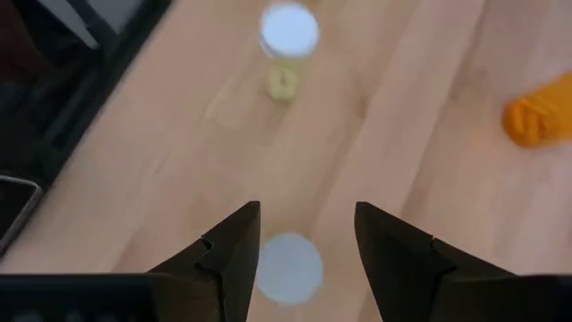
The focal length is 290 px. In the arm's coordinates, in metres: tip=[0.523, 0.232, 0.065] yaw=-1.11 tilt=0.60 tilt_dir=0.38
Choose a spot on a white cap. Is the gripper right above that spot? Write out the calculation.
White cap: at (285, 266)
Where the gripper would land: (297, 219)
Error right in the image ~ -0.010 m
Error up in the image ~ -0.021 m
Image right, in the arm's axes = (cos(yaw), sin(yaw)) = (cos(-1.11), sin(-1.11)) = (0.445, -0.896)
Image up, in the arm's axes = (-sin(yaw), cos(yaw)) = (0.896, 0.445)
Move = error right * image right + error up * image up = -0.010 * (0.445, -0.896) + (-0.021) * (0.896, 0.445) = (-0.023, 0.000) m
Target = tip + move = (0.523, 0.232) + (-0.023, 0.000) = (0.500, 0.232) m
Length of the move = sqrt((-0.023)**2 + 0.000**2) = 0.023 m
Lined up (within 0.02 m)? 0.023 >= 0.02, so no
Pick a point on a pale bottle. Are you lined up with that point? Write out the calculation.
Pale bottle: at (290, 32)
Where the gripper would land: (297, 219)
Error right in the image ~ -0.008 m
Error up in the image ~ 0.081 m
Image right, in the arm's axes = (cos(yaw), sin(yaw)) = (cos(-1.11), sin(-1.11)) = (0.445, -0.896)
Image up, in the arm's axes = (-sin(yaw), cos(yaw)) = (0.896, 0.445)
Move = error right * image right + error up * image up = -0.008 * (0.445, -0.896) + 0.081 * (0.896, 0.445) = (0.069, 0.043) m
Target = tip + move = (0.523, 0.232) + (0.069, 0.043) = (0.592, 0.275) m
Length of the move = sqrt(0.069**2 + 0.043**2) = 0.081 m
Lined up (within 0.02 m)? 0.081 >= 0.02, so no
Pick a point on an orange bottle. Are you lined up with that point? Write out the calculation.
Orange bottle: at (536, 116)
Where the gripper would land: (297, 219)
Error right in the image ~ 0.155 m
Error up in the image ~ 0.065 m
Image right, in the arm's axes = (cos(yaw), sin(yaw)) = (cos(-1.11), sin(-1.11)) = (0.445, -0.896)
Image up, in the arm's axes = (-sin(yaw), cos(yaw)) = (0.896, 0.445)
Move = error right * image right + error up * image up = 0.155 * (0.445, -0.896) + 0.065 * (0.896, 0.445) = (0.127, -0.110) m
Target = tip + move = (0.523, 0.232) + (0.127, -0.110) = (0.650, 0.122) m
Length of the move = sqrt(0.127**2 + (-0.110)**2) = 0.168 m
Lined up (within 0.02 m)? 0.168 >= 0.02, so no
